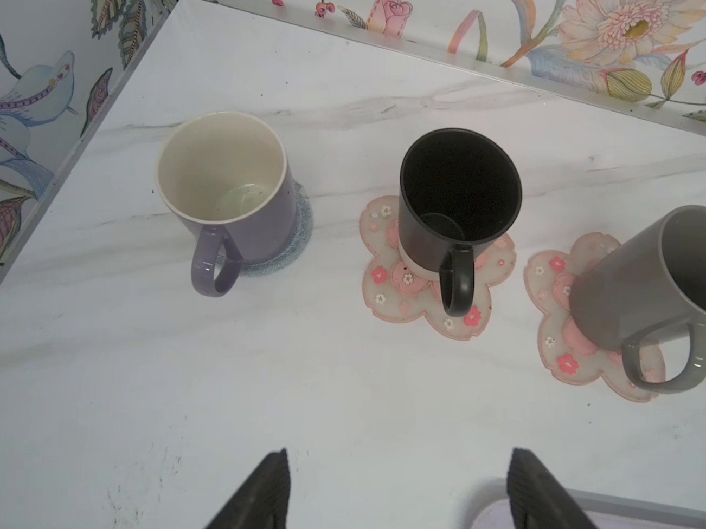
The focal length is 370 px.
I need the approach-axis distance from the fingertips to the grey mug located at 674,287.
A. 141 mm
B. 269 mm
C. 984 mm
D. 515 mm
A
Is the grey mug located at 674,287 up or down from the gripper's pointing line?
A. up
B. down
B
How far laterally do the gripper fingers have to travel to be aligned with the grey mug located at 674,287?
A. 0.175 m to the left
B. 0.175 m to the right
B
